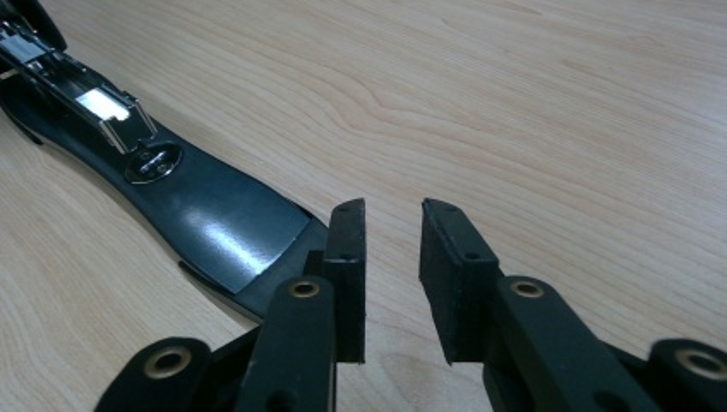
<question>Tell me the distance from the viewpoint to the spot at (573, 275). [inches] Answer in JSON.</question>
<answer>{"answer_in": 6.1}</answer>
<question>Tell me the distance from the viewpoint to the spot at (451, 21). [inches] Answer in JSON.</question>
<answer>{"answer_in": 11.0}</answer>
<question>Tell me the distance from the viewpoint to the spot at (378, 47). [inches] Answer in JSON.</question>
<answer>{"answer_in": 10.3}</answer>
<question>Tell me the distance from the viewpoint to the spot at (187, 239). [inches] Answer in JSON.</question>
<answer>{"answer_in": 6.0}</answer>
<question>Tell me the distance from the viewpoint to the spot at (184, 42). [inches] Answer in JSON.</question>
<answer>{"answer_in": 10.8}</answer>
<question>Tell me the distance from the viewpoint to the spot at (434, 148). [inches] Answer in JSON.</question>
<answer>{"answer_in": 7.9}</answer>
